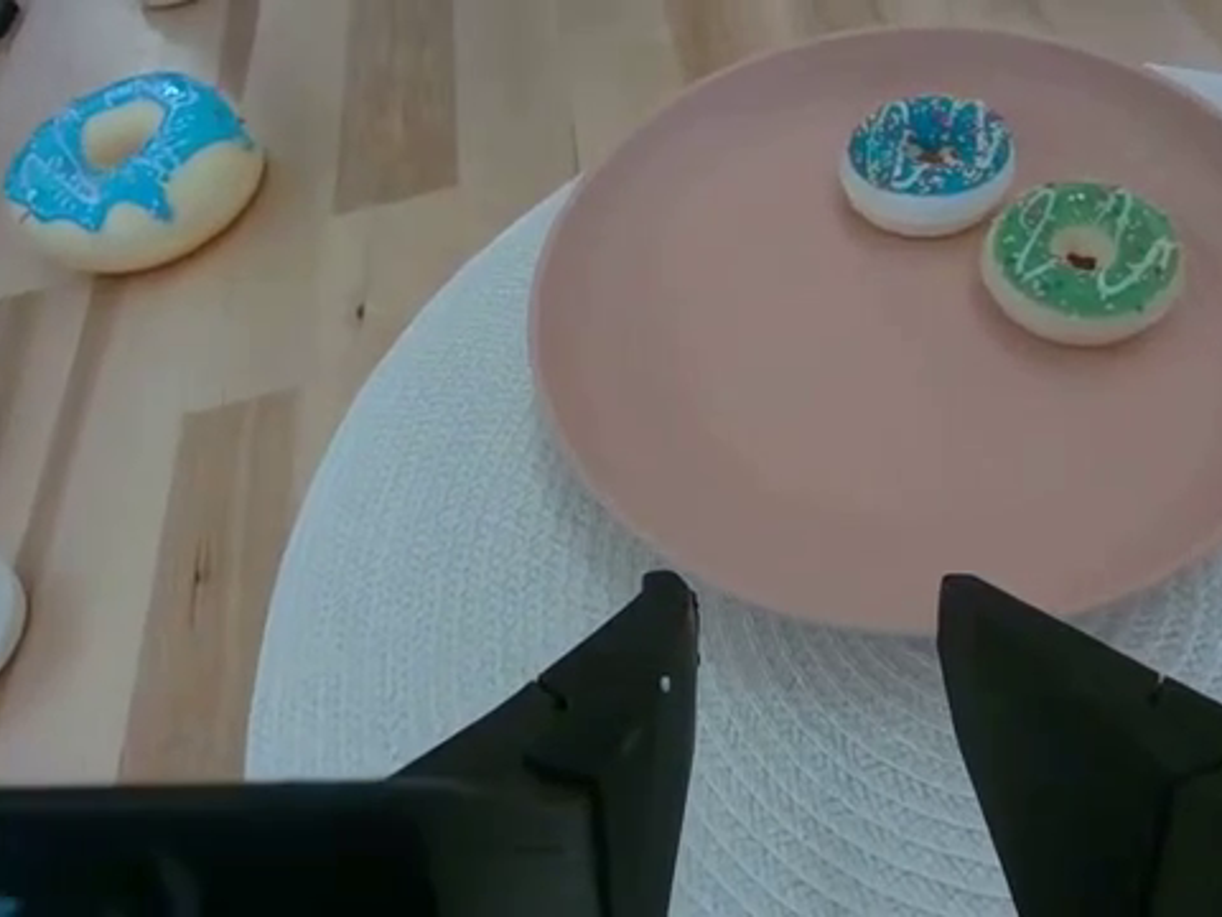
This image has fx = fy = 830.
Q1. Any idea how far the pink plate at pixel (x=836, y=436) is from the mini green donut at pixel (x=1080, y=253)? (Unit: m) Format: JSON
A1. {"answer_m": 0.082}

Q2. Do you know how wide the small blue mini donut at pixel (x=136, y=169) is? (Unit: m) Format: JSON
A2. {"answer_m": 0.076}

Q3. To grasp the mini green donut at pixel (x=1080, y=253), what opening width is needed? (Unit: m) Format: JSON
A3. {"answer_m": 0.047}

